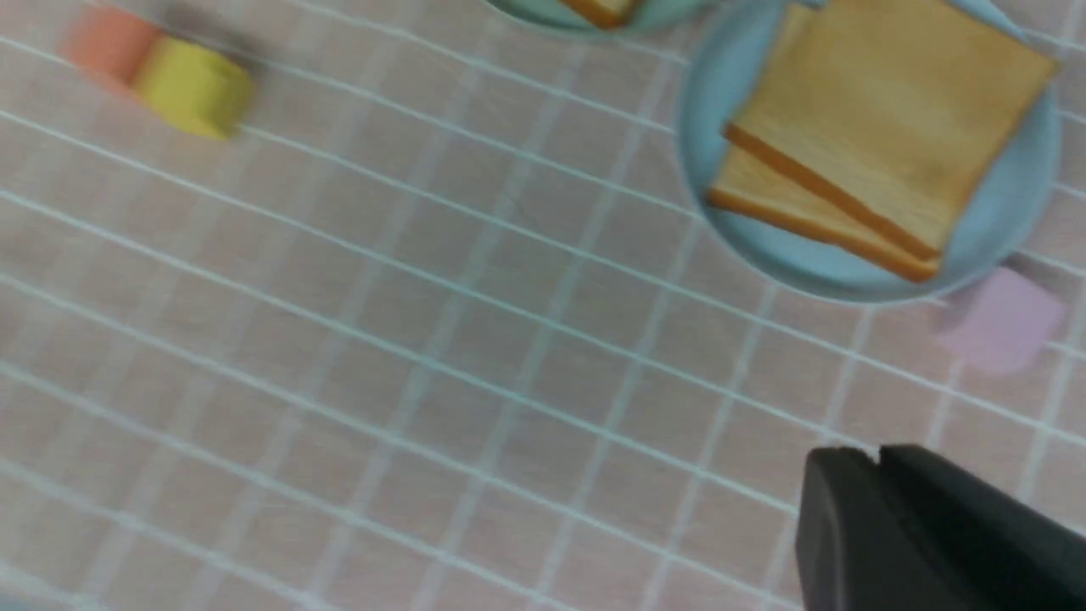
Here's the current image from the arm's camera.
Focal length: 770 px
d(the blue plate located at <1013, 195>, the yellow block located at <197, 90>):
16in
